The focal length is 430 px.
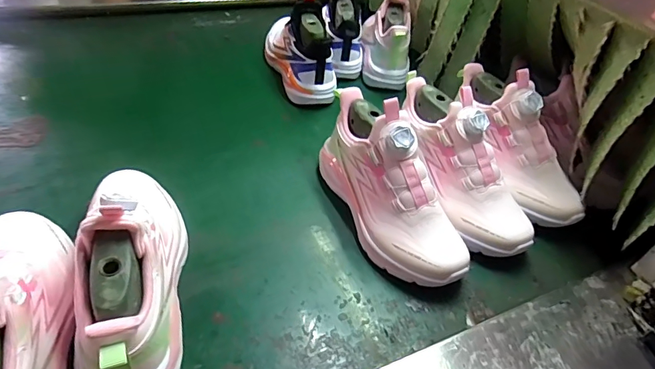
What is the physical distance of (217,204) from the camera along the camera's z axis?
20.86 inches

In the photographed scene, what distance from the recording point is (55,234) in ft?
1.38

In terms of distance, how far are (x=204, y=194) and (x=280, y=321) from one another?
0.635 ft

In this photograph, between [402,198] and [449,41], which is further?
[449,41]

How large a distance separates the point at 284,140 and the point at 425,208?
242 mm

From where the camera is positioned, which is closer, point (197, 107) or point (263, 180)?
point (263, 180)

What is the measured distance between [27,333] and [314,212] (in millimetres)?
319

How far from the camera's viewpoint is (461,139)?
1.717 feet

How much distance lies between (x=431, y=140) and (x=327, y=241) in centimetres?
18.5

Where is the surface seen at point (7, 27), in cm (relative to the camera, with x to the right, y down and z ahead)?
(-56.3, -27.5, 75.6)

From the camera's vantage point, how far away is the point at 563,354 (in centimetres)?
41.1

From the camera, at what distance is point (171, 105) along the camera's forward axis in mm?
634

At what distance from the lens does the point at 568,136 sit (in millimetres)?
611

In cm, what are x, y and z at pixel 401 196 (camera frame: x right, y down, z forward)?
(8.3, 1.4, 48.2)

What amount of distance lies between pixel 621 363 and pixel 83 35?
897 mm

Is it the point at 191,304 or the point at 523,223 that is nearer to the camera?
the point at 191,304

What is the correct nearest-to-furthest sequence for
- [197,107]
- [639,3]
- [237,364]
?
[237,364] < [639,3] < [197,107]

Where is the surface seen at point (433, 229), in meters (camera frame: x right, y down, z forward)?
(0.118, 0.050, 0.479)

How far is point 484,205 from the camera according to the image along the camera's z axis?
0.52 m

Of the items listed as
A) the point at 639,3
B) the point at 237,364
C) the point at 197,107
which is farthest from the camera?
the point at 197,107

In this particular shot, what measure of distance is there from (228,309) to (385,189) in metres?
0.21

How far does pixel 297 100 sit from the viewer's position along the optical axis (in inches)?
29.17

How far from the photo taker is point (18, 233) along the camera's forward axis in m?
0.40
